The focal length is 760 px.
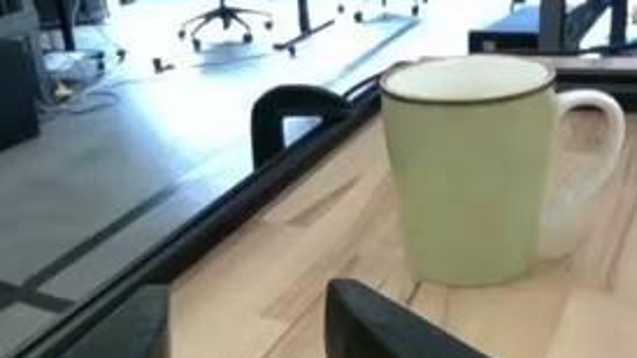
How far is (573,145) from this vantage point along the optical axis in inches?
26.32

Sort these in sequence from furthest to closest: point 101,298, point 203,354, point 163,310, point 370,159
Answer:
point 370,159 > point 101,298 > point 203,354 > point 163,310

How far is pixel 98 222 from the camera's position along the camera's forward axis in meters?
2.572

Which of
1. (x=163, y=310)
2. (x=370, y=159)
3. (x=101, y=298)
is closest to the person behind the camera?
(x=163, y=310)

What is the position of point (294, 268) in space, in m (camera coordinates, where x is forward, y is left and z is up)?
(0.499, 0.018, -0.059)

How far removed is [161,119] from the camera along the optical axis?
3.585 meters

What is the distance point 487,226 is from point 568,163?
213 mm

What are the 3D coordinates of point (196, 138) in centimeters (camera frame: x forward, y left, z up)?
(332.9, 55.3, 18.1)

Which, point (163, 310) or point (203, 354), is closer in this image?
point (163, 310)

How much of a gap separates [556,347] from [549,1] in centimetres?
176.2

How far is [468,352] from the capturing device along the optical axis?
85 mm

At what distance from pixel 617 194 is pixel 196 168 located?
249.0 cm

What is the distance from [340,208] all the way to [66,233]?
210.1 centimetres

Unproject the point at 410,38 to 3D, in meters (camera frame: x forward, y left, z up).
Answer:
(4.569, -0.504, 0.818)

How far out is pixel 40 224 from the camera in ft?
8.451

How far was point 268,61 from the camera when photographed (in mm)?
4424

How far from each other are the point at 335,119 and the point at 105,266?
1699 millimetres

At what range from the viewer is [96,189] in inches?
112.32

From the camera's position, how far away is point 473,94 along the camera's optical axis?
0.423 metres

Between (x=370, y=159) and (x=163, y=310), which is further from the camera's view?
(x=370, y=159)

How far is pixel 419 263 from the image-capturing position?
1.570ft

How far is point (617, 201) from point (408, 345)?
1.692 feet
